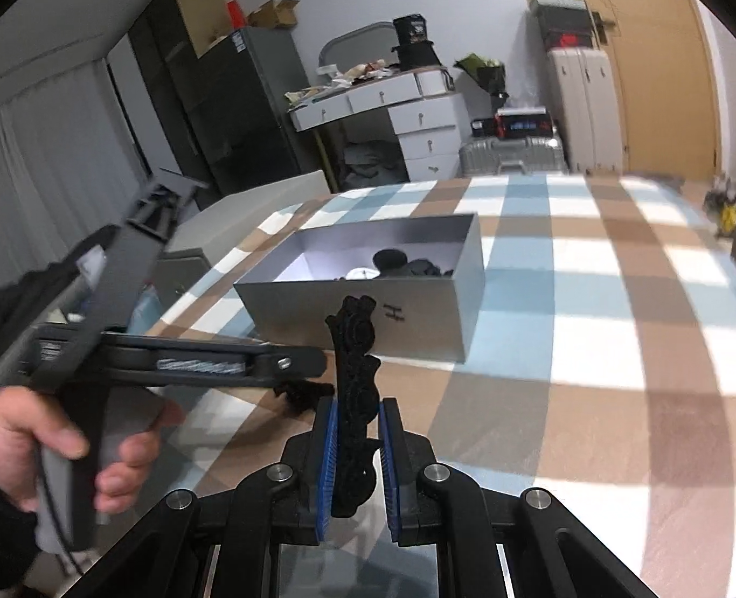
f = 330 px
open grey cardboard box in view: yes
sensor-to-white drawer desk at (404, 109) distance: 1.51 m
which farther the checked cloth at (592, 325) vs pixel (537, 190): pixel (537, 190)
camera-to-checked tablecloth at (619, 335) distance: 0.18 m
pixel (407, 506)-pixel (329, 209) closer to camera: pixel (407, 506)
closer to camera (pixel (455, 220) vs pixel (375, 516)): pixel (375, 516)
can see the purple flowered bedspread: no
